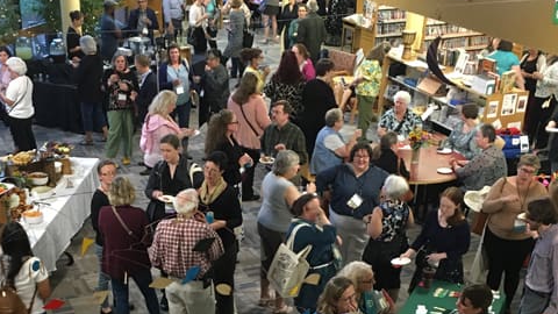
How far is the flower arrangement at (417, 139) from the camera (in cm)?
728.9
